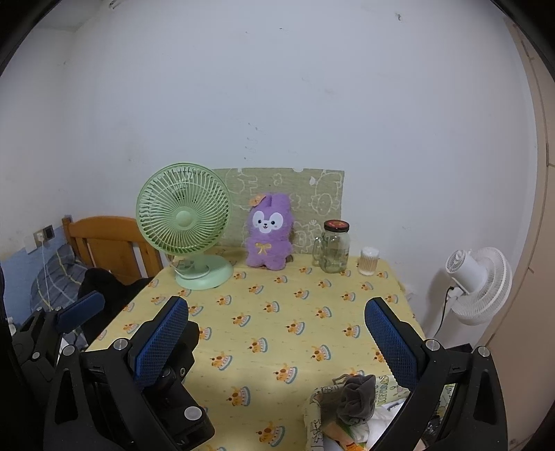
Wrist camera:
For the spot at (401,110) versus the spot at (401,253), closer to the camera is the spot at (401,110).
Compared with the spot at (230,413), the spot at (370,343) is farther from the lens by 11.8cm.
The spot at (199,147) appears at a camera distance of 62.0cm.
